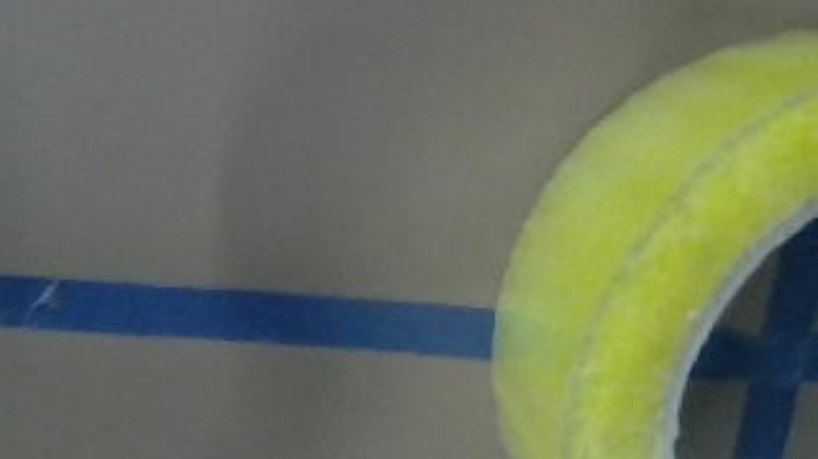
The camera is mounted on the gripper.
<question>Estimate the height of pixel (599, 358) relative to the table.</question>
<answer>52 mm</answer>
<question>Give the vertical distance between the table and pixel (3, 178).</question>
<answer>0 mm</answer>
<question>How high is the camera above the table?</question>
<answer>216 mm</answer>
